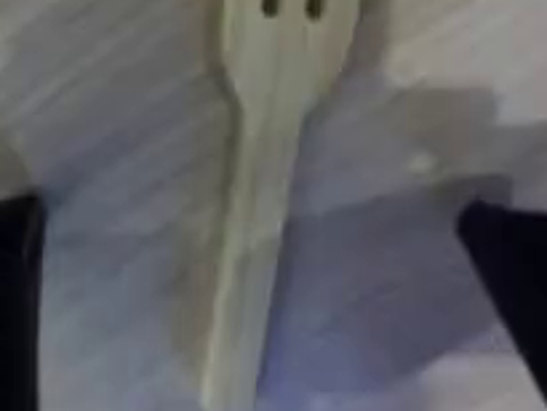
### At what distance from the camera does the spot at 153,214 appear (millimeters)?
Depth: 209 millimeters.

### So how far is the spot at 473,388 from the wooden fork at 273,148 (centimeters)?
I get 8.3 centimeters.

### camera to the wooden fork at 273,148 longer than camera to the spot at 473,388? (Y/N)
N

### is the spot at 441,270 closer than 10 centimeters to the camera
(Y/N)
N

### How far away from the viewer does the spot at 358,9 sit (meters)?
It's about 0.200 meters away.

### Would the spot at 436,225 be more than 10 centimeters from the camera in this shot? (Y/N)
Y

